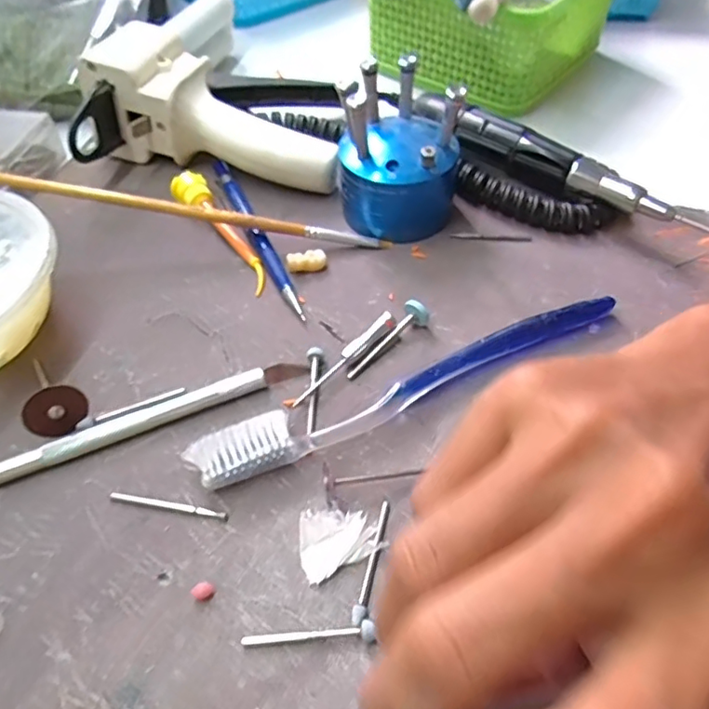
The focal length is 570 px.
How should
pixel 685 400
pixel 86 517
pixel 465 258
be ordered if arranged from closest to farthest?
pixel 685 400 < pixel 86 517 < pixel 465 258

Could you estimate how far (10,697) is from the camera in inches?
6.74

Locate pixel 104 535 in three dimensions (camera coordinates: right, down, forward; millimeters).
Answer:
(-88, 63, 202)

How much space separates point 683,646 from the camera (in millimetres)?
99

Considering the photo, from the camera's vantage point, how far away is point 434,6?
349 mm

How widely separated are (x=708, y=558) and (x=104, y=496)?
19.0 cm

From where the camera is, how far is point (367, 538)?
0.639ft

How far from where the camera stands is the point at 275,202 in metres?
0.319

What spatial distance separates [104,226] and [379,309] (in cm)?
16.4

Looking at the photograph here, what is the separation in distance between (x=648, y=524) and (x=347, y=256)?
20.8 cm

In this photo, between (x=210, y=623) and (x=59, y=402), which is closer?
(x=210, y=623)

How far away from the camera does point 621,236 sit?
11.51 inches

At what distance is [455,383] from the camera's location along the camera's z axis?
0.236 m

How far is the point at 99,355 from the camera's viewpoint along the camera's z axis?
0.830 ft

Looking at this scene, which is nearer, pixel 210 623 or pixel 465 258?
pixel 210 623

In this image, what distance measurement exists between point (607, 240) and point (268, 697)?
25.3 centimetres

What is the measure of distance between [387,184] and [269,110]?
135mm

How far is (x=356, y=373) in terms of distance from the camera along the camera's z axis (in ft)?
0.794

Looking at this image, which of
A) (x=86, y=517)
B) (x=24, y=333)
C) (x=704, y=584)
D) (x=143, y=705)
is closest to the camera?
(x=704, y=584)

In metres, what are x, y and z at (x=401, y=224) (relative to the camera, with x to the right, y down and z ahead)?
(0.024, -0.066, 0.290)

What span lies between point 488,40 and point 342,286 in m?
0.189

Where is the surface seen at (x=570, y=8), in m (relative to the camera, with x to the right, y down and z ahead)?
(0.130, -0.208, 0.342)

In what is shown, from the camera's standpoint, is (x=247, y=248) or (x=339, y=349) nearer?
(x=339, y=349)
